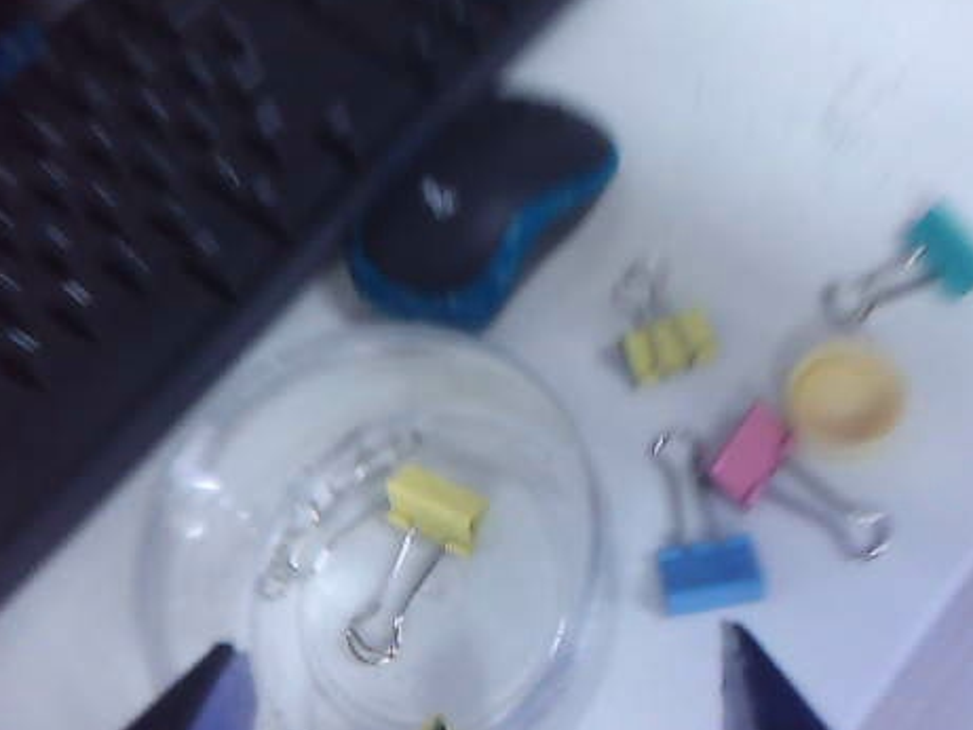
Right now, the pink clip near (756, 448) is 178mm from the gripper tips.
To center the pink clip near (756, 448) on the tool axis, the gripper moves 57mm to the right and 89mm down.
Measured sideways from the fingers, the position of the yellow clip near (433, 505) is 30mm to the left.
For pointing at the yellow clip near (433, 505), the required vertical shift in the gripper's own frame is down.
